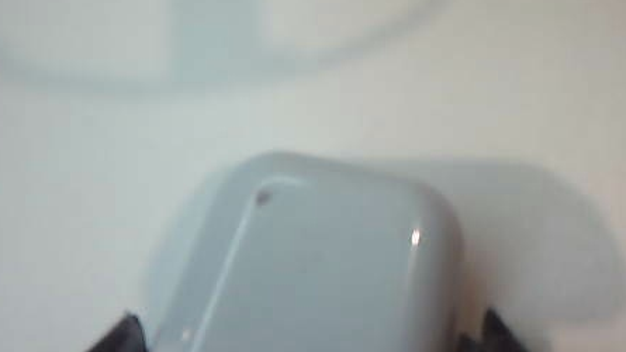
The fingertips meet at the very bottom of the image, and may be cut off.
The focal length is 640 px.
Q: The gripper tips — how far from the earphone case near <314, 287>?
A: 9 mm
